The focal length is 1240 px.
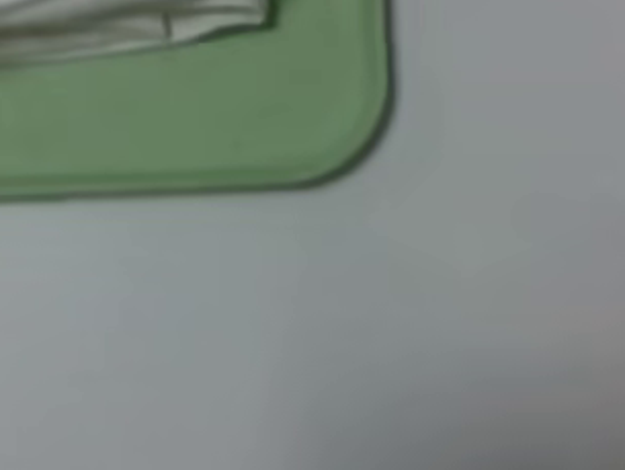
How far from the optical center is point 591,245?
412 millimetres

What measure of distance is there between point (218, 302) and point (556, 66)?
13.2cm

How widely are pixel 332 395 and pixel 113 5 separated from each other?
14.1cm

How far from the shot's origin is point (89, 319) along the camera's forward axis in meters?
0.39

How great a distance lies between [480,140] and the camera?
40.6cm

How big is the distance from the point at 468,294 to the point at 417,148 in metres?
0.05

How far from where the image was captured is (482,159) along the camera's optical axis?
40.6 centimetres

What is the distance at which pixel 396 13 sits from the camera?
400 millimetres

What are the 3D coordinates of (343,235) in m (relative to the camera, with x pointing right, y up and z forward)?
(0.010, 0.000, 0.402)

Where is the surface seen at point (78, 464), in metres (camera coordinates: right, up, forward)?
(-0.074, -0.072, 0.396)

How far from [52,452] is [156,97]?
4.59 inches

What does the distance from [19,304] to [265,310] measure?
0.08m

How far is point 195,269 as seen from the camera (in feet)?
1.30

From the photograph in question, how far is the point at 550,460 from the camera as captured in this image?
0.41m

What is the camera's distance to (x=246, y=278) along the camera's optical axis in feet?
1.31

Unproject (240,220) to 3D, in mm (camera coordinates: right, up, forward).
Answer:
(-23, 4, 398)

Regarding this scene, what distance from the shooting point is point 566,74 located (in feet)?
1.34

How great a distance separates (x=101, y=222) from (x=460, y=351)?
12.1 centimetres
